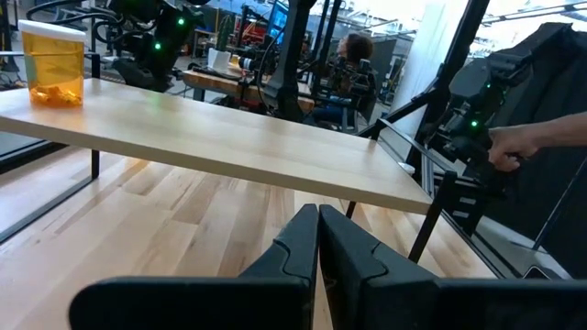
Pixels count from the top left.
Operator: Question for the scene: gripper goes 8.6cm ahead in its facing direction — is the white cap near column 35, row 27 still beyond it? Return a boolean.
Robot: True
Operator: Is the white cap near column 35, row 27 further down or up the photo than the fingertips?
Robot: In the photo, the white cap near column 35, row 27 appears further up.
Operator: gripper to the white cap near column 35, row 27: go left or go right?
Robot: Left, no doubt.
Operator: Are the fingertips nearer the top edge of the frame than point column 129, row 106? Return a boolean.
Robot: False.
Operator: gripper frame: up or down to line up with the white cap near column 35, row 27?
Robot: It's up.
